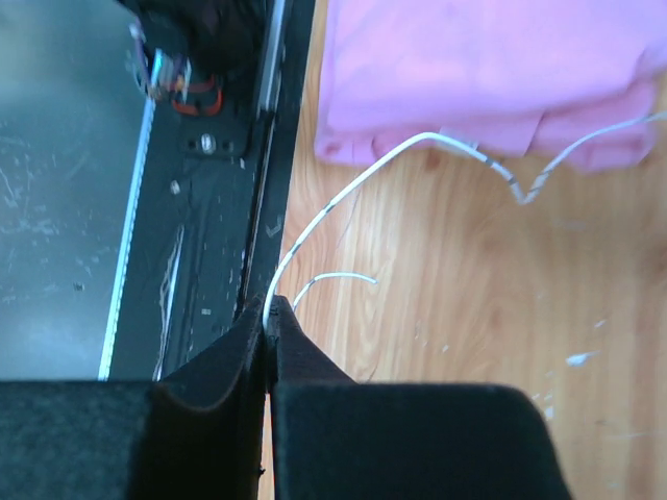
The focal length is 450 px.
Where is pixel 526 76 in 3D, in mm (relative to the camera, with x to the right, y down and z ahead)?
(133, -121, 324)

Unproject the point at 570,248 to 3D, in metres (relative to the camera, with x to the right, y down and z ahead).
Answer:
(0.166, -0.001, 0.332)

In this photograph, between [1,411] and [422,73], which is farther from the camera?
[422,73]

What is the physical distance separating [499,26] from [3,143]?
0.502m

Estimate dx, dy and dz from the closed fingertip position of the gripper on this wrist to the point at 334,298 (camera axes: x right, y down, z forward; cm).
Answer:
(2.0, 2.0, 21.7)

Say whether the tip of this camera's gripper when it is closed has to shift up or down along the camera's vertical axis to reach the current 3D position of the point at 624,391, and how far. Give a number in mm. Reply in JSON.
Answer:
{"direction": "down", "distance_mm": 75}

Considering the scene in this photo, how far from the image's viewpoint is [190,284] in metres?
0.392

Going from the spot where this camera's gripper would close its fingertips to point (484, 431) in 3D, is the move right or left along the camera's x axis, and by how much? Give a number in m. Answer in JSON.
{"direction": "right", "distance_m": 0.031}

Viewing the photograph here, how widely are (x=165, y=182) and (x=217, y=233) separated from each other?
2.91 inches

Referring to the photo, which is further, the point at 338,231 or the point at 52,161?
the point at 52,161

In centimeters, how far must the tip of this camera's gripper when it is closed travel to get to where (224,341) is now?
4.8

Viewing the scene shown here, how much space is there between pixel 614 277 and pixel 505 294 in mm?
70

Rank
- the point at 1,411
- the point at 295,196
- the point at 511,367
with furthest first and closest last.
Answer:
the point at 295,196 > the point at 511,367 > the point at 1,411

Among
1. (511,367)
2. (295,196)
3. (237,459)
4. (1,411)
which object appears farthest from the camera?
(295,196)

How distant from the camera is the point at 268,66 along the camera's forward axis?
0.397m

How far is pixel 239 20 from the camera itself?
1.176ft

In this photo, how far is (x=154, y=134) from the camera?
0.415 meters

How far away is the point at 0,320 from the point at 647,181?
1.921 feet

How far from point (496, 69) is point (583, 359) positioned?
21.2cm

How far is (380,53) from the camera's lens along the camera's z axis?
1.153 feet

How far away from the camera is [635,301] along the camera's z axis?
321 mm

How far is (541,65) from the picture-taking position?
321mm

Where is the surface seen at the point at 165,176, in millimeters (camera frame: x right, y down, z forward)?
(-158, -69, 407)

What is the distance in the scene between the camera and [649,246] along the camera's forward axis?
12.69 inches

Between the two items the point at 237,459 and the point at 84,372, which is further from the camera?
the point at 84,372

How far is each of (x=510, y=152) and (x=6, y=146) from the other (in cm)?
50.4

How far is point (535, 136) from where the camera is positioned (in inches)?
13.19
